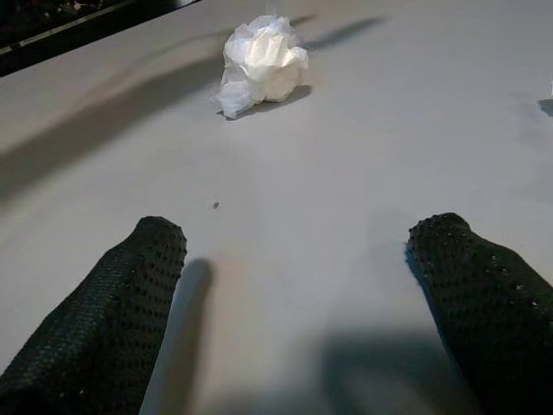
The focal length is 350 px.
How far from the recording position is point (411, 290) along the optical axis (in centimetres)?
9.0

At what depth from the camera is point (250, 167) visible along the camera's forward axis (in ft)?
0.492

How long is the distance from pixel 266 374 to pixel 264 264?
3.3 centimetres

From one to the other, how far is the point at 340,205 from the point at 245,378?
0.063 meters

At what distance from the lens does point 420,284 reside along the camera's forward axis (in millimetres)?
91

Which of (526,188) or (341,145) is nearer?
(526,188)

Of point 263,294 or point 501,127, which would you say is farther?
point 501,127

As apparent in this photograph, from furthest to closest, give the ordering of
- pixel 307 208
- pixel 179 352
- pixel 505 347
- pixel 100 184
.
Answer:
1. pixel 100 184
2. pixel 307 208
3. pixel 179 352
4. pixel 505 347

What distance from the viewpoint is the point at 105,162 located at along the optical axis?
0.180 m

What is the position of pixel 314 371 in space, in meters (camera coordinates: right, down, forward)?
(0.009, 0.039, 0.081)

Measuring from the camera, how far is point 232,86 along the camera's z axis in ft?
0.605

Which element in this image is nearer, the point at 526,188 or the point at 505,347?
the point at 505,347

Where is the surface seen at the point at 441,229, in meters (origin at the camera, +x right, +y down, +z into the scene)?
(0.042, 0.007, 0.088)

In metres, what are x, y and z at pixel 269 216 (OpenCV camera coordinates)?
(-0.003, 0.005, 0.123)

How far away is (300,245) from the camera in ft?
0.360

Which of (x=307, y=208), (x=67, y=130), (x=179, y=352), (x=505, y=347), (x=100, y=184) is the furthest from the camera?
(x=67, y=130)

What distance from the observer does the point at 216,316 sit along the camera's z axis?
96mm

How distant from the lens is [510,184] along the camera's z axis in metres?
0.111

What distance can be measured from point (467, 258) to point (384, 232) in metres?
0.033

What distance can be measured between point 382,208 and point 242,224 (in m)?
0.048

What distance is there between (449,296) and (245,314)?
51 mm

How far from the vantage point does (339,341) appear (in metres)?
0.085

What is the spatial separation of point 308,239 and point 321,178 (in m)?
0.032
